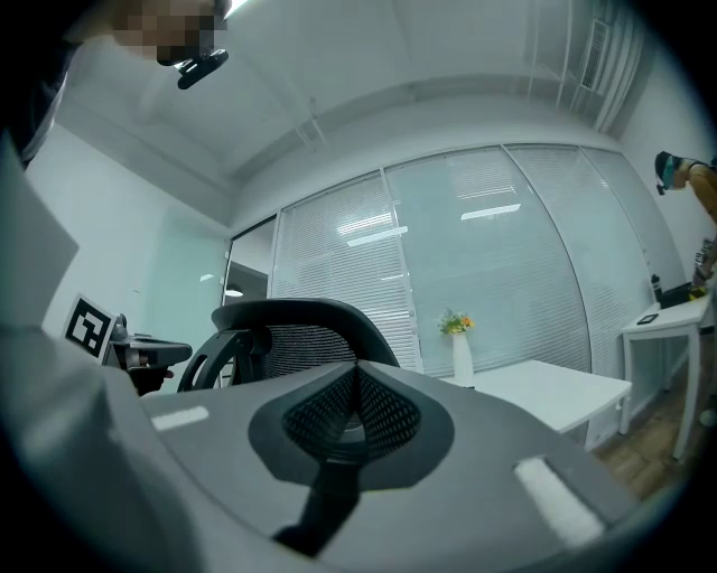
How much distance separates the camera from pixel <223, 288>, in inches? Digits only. 65.3
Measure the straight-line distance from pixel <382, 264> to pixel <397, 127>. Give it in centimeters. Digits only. 151.2
